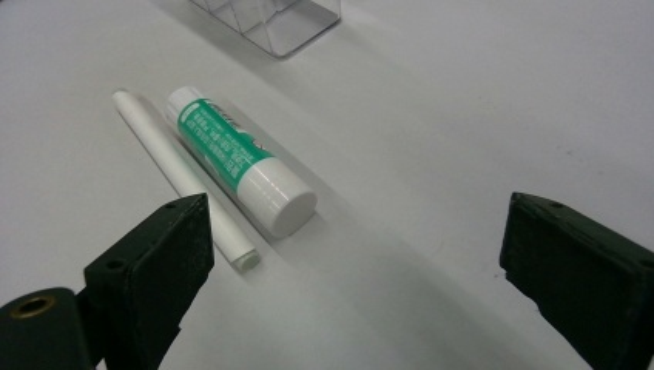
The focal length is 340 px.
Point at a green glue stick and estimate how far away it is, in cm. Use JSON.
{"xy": [273, 193], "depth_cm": 13.8}
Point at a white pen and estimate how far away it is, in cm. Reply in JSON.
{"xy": [232, 242], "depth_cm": 14.3}
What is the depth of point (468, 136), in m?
0.172
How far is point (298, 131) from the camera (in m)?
0.184
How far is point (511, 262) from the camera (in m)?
0.089
